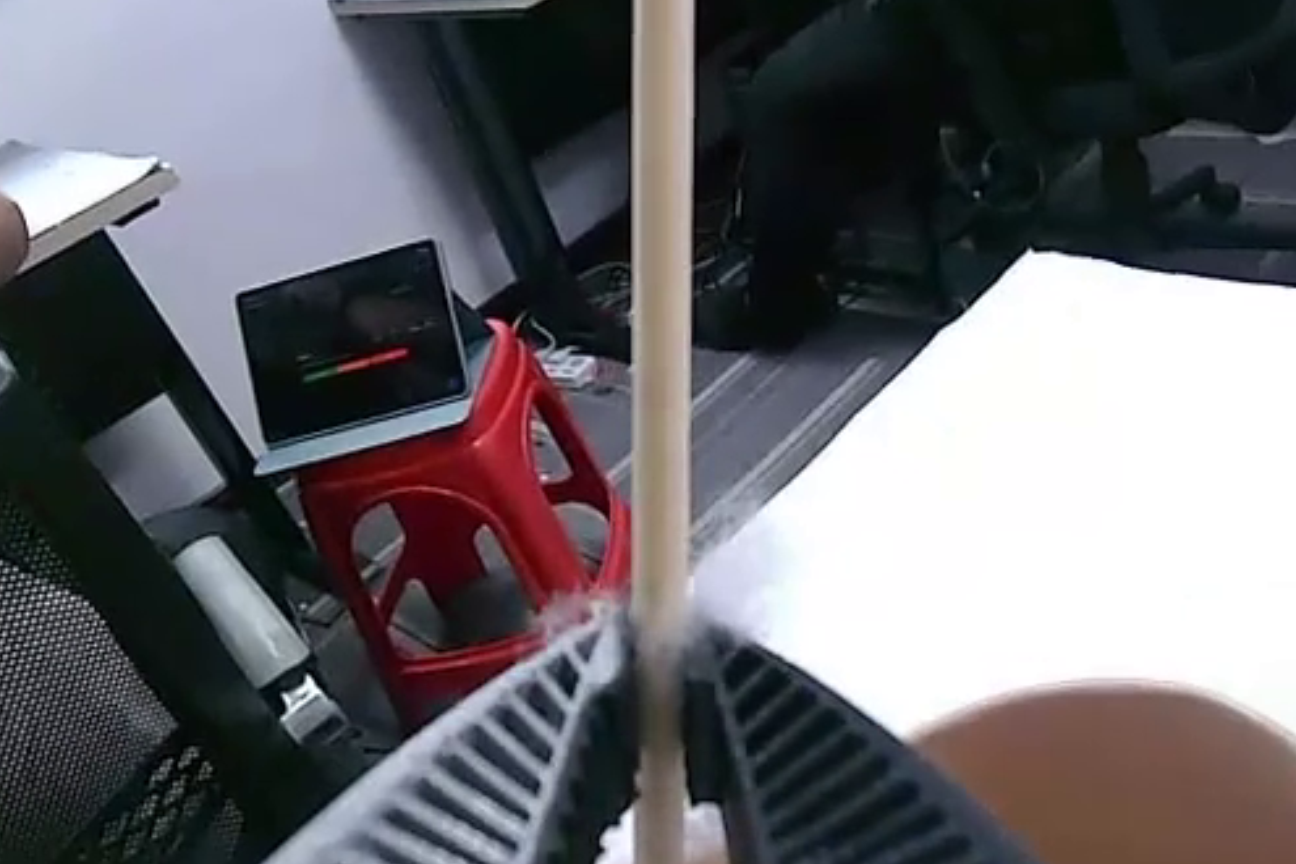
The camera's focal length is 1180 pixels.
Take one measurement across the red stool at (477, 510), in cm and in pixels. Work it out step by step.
Real size ~ 35.1 cm
Endpoints: (343, 598), (584, 441)
Size in pixels = sqrt((584 - 343)**2 + (598 - 441)**2) = 288 px
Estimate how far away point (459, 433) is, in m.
1.245
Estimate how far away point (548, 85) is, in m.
1.932
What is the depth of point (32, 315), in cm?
145.0
